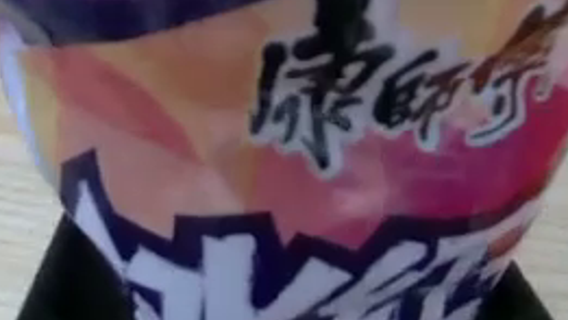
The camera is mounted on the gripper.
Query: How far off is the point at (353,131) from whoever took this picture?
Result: 5.5 centimetres
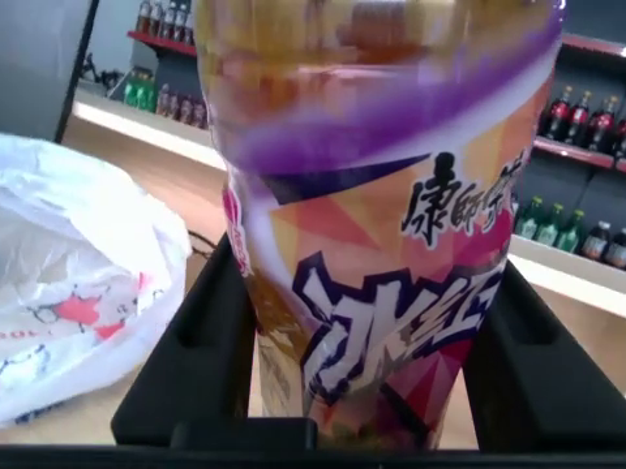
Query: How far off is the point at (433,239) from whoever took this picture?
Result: 7.0 centimetres
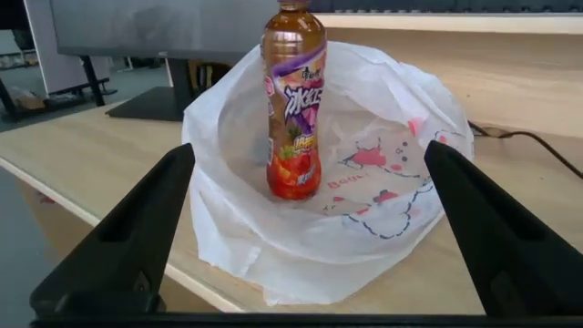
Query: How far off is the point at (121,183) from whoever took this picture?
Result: 40.5 centimetres
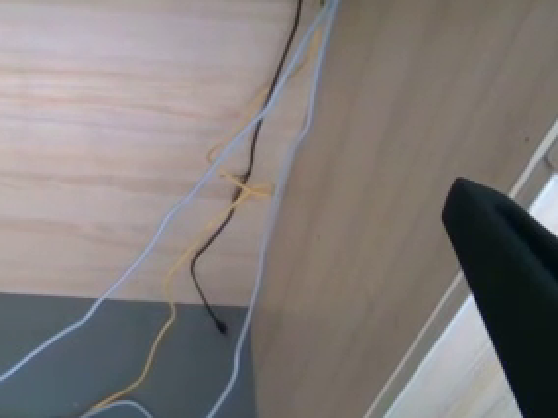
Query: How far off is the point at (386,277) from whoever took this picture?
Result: 66.9 centimetres
